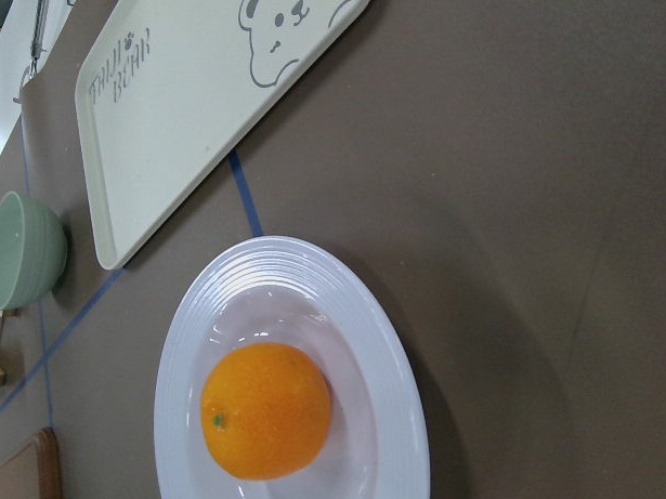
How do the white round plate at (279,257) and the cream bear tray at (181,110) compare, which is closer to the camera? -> The white round plate
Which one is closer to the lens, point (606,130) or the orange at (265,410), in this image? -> Point (606,130)
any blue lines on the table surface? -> yes, a few blue lines
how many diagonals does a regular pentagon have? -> A regular pentagon has five diagonals.
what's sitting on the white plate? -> an orange
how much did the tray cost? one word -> Unknown
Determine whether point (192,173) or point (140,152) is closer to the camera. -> Point (192,173)
